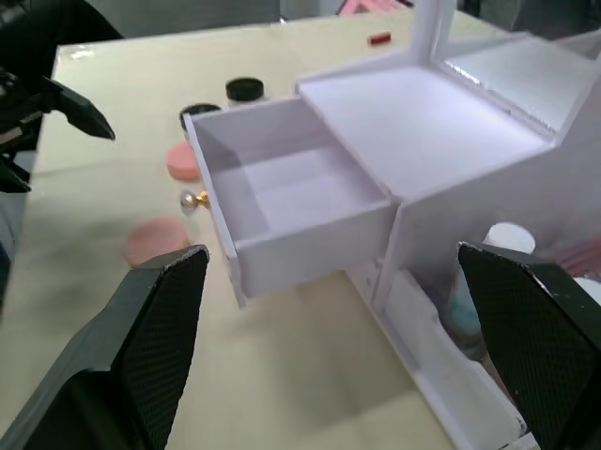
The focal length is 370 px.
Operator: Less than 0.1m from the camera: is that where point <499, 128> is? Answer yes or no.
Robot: no
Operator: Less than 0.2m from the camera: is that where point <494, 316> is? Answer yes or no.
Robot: yes
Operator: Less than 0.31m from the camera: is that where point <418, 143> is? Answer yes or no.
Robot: yes
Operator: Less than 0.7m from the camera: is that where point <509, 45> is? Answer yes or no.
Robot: yes
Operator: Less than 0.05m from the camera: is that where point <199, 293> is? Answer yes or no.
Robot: no
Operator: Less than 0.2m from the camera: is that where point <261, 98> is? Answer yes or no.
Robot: no
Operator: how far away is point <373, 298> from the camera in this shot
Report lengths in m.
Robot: 0.261
